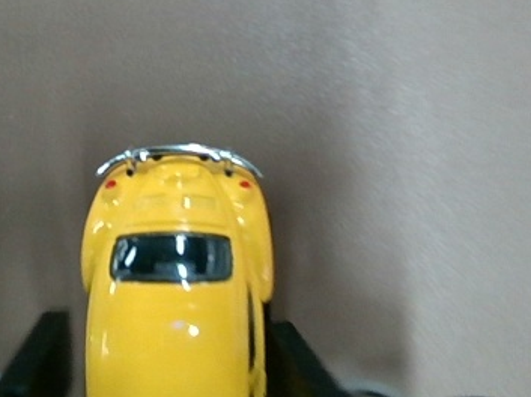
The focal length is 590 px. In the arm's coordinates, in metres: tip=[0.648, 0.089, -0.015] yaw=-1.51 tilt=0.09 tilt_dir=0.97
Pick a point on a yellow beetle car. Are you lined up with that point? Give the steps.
Yellow beetle car: pixel (178, 248)
Going straight down, the gripper lands at: (168, 339)
Error right in the picture ≈ 0.007 m
Error up in the picture ≈ 0.036 m
Picture right, in the arm's axes = (cos(yaw), sin(yaw)) = (cos(-1.51), sin(-1.51)) = (0.061, -0.998)
Picture up, in the arm's axes = (-sin(yaw), cos(yaw)) = (0.998, 0.061)
Move = error right × picture right + error up × picture up = 0.007 × (0.061, -0.998) + 0.036 × (0.998, 0.061) = (0.036, -0.005) m
Target = tip + move = (0.648, 0.089) + (0.036, -0.005) = (0.684, 0.084) m
Distance to move = √(0.036² + (-0.005)²) = 0.036 m
Lined up (within 0.02 m)? 0.036 ≥ 0.02, so no
